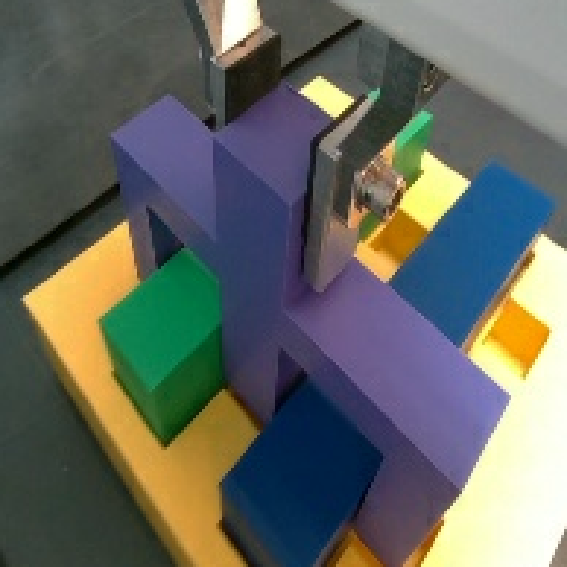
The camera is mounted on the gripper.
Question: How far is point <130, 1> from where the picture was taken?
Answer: 34.5 cm

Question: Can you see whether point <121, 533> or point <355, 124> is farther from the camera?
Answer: Point <121, 533>

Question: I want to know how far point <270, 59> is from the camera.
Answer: 13.8 cm

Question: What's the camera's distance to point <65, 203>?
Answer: 31.6 cm

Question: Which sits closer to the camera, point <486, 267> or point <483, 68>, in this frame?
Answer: Point <483, 68>

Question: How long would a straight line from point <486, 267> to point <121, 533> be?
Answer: 20.0 cm

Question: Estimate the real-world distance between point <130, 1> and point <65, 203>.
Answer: 12.7 cm

